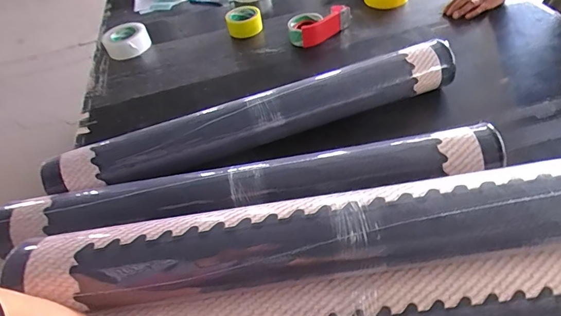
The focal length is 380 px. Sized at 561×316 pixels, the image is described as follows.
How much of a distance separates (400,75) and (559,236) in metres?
0.416

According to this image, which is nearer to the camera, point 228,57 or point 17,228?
point 17,228

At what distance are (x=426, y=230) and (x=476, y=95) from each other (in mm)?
483

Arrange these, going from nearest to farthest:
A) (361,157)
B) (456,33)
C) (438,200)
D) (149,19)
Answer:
1. (438,200)
2. (361,157)
3. (456,33)
4. (149,19)

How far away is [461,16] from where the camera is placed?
0.995m

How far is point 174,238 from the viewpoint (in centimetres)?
43.5

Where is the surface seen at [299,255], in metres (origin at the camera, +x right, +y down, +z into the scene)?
(0.021, 0.106, 0.415)

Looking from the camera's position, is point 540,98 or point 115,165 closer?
point 115,165

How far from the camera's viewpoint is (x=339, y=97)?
74.0 cm

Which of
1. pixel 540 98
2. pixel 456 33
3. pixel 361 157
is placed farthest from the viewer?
pixel 456 33

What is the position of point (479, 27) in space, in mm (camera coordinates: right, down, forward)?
(525, -346, 1004)

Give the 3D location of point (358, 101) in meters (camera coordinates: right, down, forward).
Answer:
(0.156, -0.112, 0.753)

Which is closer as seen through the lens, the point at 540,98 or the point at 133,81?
the point at 540,98

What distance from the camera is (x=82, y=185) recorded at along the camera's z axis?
666mm

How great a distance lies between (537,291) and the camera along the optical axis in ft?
1.409

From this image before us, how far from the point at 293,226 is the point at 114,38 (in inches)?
38.19

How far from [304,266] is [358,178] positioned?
207 mm

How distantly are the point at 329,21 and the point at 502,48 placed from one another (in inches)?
16.56

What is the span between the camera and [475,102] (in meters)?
0.763

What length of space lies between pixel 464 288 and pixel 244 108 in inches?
17.94

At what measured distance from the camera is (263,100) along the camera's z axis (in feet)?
2.329

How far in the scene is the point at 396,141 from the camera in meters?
0.584

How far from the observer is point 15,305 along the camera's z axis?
367 mm
